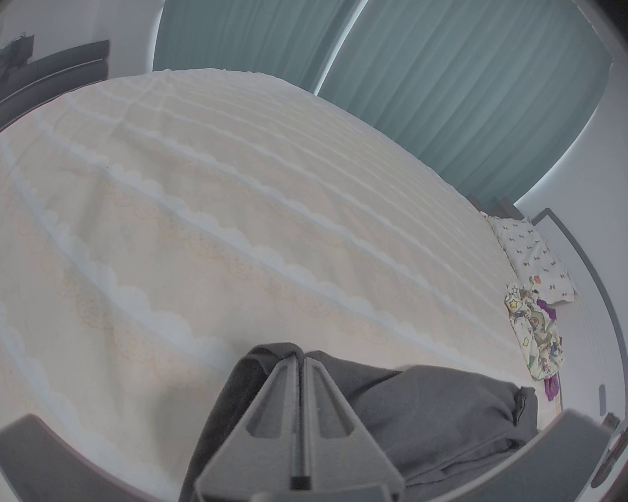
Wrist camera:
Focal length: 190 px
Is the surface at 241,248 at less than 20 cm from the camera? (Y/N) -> Y.
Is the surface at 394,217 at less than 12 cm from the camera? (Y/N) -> N.
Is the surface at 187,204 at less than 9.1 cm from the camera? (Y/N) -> N.
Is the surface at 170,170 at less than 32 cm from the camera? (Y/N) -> Y.
